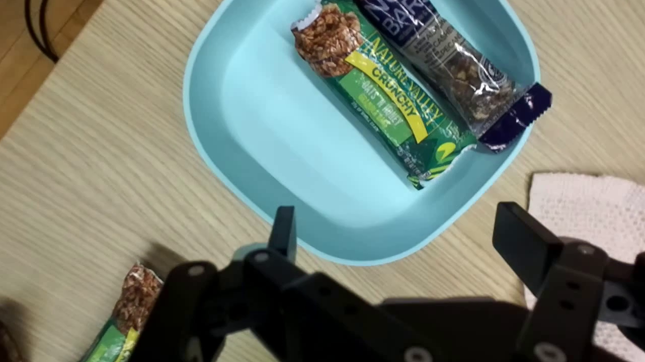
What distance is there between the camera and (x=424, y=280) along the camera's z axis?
0.907ft

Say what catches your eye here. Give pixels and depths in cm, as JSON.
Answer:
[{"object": "beige cloth", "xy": [586, 212], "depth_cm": 26.9}, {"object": "dark blue bar", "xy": [444, 59], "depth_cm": 21.0}, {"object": "light blue plate", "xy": [302, 150], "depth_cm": 24.7}, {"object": "green granola bar", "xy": [389, 94], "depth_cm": 21.1}]

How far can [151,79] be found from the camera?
0.754 feet

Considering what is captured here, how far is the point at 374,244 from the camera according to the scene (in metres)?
0.248

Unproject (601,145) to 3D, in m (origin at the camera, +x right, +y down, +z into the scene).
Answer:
(0.198, -0.025, 0.261)

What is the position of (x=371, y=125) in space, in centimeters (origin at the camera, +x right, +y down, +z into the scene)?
(2.9, -3.3, 22.2)

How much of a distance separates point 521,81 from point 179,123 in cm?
21.3

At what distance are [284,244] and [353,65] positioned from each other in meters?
0.123

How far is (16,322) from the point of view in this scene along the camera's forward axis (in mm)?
261

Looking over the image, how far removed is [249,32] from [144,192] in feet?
0.410

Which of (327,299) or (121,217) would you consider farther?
(121,217)

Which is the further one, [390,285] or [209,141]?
[390,285]

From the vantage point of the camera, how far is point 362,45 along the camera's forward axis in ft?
0.670

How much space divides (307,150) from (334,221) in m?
0.053

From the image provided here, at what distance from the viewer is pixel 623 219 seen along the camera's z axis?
0.271 m

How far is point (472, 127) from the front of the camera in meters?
0.233

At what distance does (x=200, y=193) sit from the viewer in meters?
0.249
